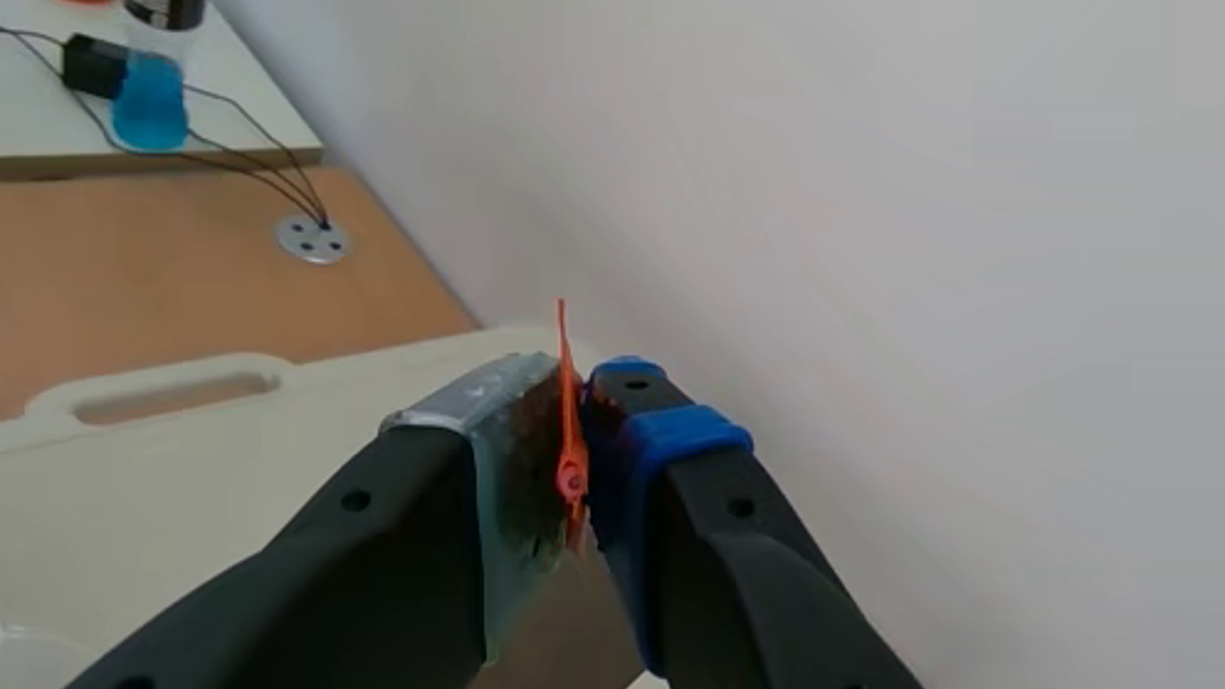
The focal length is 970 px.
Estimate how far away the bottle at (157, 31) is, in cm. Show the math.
Real span ≈ 5.8 cm
Opposite edges: (128, 29), (194, 35)
Span in pixels = √((194 - 128)² + (35 - 29)²) = 66 px
Depth = focal length · real span / span in pixels = 970 · 5.8 / 66 = 85.2 cm
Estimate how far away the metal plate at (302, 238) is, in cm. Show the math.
Real span ≈ 7.2 cm
Opposite edges: (275, 231), (349, 249)
Span in pixels = √((349 - 275)² + (249 - 231)²) = 76 px
Depth = focal length · real span / span in pixels = 970 · 7.2 / 76 = 91.9 cm
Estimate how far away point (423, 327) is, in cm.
94.1
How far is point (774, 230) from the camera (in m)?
0.715
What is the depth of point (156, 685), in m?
0.064
